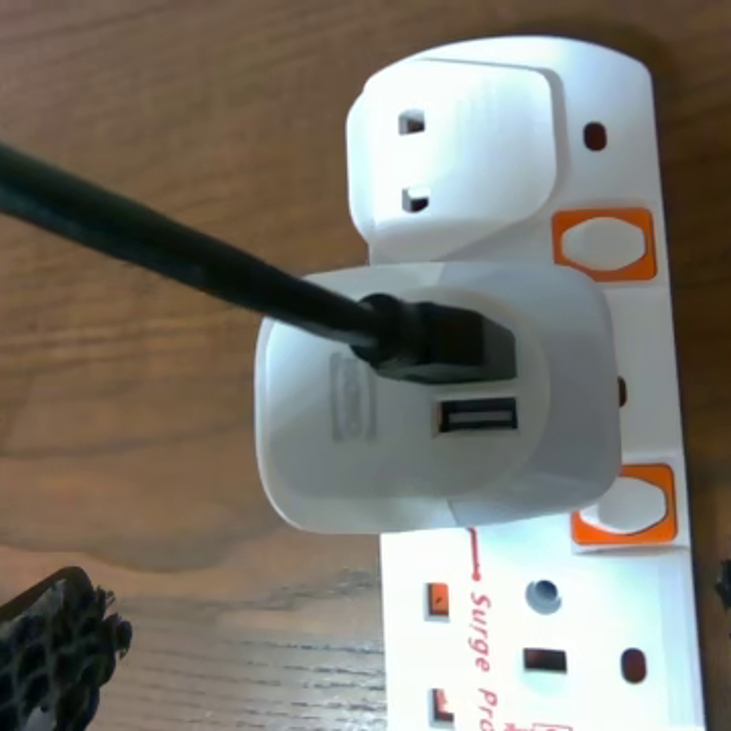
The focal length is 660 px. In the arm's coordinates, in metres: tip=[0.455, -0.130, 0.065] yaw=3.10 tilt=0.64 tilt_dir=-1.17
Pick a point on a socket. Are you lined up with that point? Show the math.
Socket: at (565, 630)
Spot straight below the gripper: (466, 554)
Gap right in the image: about 0.021 m
Gap up in the image: about -0.015 m
Image right, in the arm's axes = (cos(yaw), sin(yaw)) = (cos(3.10), sin(3.10)) = (-0.999, 0.042)
Image up, in the arm's axes = (-sin(yaw), cos(yaw)) = (-0.042, -0.999)
Move = gap right * image right + gap up * image up = 0.021 * (-0.999, 0.042) + (-0.015) * (-0.042, -0.999) = (-0.020, 0.016) m
Goal = tip + move = (0.455, -0.130) + (-0.020, 0.016) = (0.435, -0.114) m
Length of the move = sqrt((-0.020)^2 + 0.016^2) = 0.026 m
Lined up (within 0.02 m)? 0.026 >= 0.02, so no
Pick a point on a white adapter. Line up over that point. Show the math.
White adapter: at (431, 396)
Spot straight below the gripper: (466, 554)
Gap right in the image: about 0.002 m
Gap up in the image: about 0.031 m
Image right, in the arm's axes = (cos(yaw), sin(yaw)) = (cos(3.10), sin(3.10)) = (-0.999, 0.042)
Image up, in the arm's axes = (-sin(yaw), cos(yaw)) = (-0.042, -0.999)
Move = gap right * image right + gap up * image up = 0.002 * (-0.999, 0.042) + 0.031 * (-0.042, -0.999) = (-0.003, -0.031) m
Goal = tip + move = (0.455, -0.130) + (-0.003, -0.031) = (0.452, -0.161) m
Length of the move = sqrt((-0.003)^2 + (-0.031)^2) = 0.031 m
Lined up before the move (within 0.02 m)? 0.031 >= 0.02, so no
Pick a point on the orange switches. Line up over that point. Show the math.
Orange switches: at (604, 240)
Spot straight below the gripper: (466, 554)
Gap right in the image: about 0.031 m
Gap up in the image: about 0.067 m
Image right, in the arm's axes = (cos(yaw), sin(yaw)) = (cos(3.10), sin(3.10)) = (-0.999, 0.042)
Image up, in the arm's axes = (-sin(yaw), cos(yaw)) = (-0.042, -0.999)
Move = gap right * image right + gap up * image up = 0.031 * (-0.999, 0.042) + 0.067 * (-0.042, -0.999) = (-0.034, -0.066) m
Goal = tip + move = (0.455, -0.130) + (-0.034, -0.066) = (0.421, -0.196) m
Length of the move = sqrt((-0.034)^2 + (-0.066)^2) = 0.074 m
Lined up before the move (within 0.02 m)? 0.074 >= 0.02, so no
